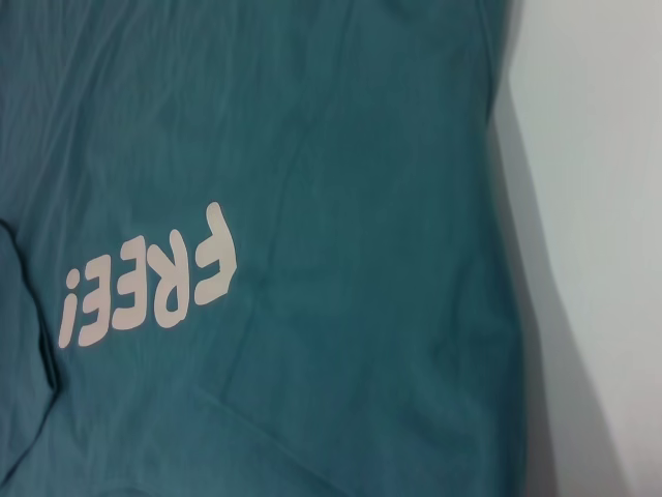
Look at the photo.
the point at (119, 409) distance from viewpoint: 347 millimetres
deeper object, the point at (43, 242) vs the point at (370, 302): The point at (43, 242)
point-to-point distance the point at (525, 345)–the point at (283, 460): 112 millimetres
distance camera to the point at (193, 163): 344 millimetres
distance camera to the point at (525, 345): 198 millimetres
